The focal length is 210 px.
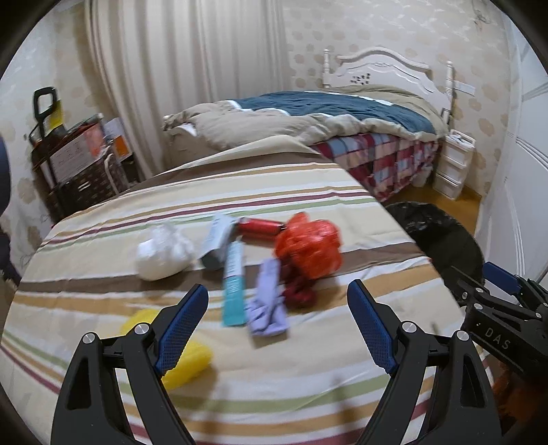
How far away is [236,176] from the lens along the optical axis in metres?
0.388

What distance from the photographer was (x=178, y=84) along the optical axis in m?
1.423

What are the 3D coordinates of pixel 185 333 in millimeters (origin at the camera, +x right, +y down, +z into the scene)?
(-43, 49, 85)

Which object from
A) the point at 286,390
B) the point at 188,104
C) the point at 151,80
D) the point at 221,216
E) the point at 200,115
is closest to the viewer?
the point at 286,390

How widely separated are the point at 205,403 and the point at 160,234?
16.5 cm

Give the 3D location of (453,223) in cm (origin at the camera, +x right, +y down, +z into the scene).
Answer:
(40.9, -1.6, 35.2)

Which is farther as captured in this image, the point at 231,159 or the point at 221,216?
the point at 231,159

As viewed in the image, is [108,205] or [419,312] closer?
[419,312]

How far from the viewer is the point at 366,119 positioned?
64.2 centimetres

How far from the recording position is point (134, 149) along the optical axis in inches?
57.02

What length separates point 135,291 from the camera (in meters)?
0.199

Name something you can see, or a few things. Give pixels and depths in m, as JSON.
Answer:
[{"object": "striped bedsheet", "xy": [103, 284], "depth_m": 0.205}, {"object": "white crumpled wad", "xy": [161, 253], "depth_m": 0.189}, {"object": "dark red wrapper", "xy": [301, 293], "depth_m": 0.179}, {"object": "teal tube", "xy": [234, 284], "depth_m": 0.194}, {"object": "red can", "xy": [259, 229], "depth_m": 0.243}, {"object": "lilac cloth", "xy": [269, 301], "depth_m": 0.168}]

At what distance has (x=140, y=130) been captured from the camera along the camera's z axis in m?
1.428

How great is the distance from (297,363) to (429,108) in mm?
1981

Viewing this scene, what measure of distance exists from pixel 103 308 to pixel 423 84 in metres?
2.433

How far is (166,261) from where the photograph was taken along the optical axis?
0.193 meters

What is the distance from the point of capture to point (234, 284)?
0.637 feet

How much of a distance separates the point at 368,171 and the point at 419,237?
16.69 inches
